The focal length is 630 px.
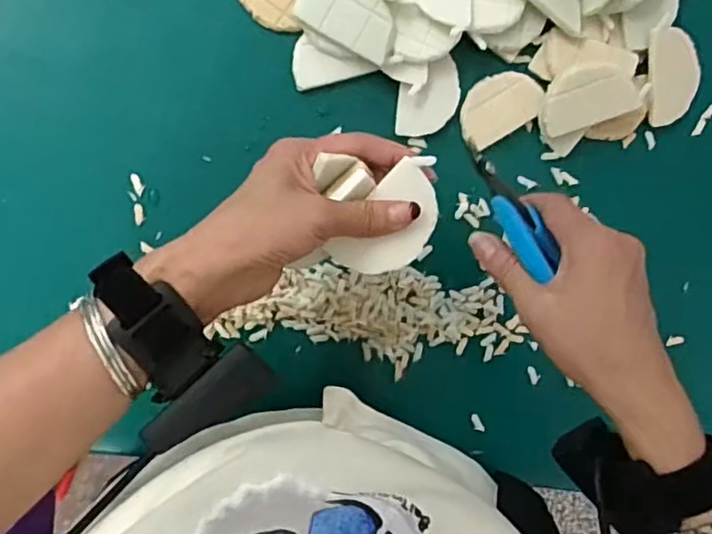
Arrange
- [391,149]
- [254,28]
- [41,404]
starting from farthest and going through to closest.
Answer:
[254,28] → [391,149] → [41,404]

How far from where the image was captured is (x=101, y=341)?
11.83 inches

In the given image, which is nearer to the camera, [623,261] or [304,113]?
[623,261]

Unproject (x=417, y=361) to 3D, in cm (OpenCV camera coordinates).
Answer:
(4.7, 7.1, 46.9)

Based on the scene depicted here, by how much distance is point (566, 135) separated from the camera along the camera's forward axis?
454 millimetres

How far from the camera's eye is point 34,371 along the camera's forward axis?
29.3 cm

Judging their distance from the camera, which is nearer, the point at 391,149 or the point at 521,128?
the point at 391,149

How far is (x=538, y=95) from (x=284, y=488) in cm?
33.4

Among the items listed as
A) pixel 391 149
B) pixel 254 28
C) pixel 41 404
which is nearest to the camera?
pixel 41 404

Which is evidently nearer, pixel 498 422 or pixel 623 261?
pixel 623 261

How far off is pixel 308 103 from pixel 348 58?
0.042m

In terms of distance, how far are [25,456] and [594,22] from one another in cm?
44.9

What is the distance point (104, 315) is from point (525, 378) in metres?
0.309

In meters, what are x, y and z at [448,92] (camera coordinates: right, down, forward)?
(0.067, -0.126, 0.452)

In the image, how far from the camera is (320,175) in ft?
1.128

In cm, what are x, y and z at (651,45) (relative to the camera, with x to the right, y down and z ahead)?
(21.6, -16.1, 45.2)

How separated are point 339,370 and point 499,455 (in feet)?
0.451

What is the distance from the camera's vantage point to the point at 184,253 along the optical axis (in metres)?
0.316

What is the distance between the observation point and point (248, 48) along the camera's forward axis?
446mm

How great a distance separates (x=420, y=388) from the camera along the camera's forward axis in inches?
18.55

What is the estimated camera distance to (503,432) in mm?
474

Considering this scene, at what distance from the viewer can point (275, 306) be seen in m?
0.452

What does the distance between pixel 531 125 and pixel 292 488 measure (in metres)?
0.322
